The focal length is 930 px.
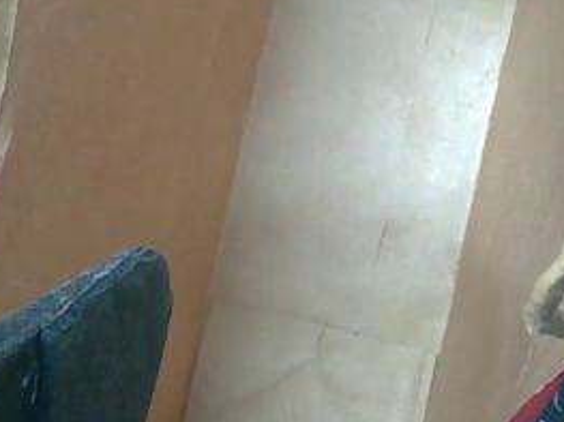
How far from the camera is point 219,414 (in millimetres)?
415

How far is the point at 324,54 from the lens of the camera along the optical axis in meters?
0.40

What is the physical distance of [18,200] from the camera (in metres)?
0.25

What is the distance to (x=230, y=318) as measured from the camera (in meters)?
0.42

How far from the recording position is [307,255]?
16.21 inches

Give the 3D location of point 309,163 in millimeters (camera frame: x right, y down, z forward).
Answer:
(13, -21, 408)

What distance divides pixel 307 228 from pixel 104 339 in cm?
28.6

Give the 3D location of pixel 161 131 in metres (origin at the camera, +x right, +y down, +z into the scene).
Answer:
(-0.039, -0.027, 0.326)

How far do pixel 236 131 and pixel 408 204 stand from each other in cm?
7.9

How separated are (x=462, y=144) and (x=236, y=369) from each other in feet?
0.45

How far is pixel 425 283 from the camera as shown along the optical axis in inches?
15.83

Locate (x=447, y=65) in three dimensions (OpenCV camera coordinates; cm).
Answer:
(7.1, -6.2, 39.0)

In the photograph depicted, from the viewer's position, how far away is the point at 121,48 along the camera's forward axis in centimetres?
28.2

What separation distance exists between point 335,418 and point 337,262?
67 mm

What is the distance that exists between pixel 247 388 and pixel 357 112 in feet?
0.42

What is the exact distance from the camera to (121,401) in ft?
0.44

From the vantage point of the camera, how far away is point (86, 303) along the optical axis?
122 mm

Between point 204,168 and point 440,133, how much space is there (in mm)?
100
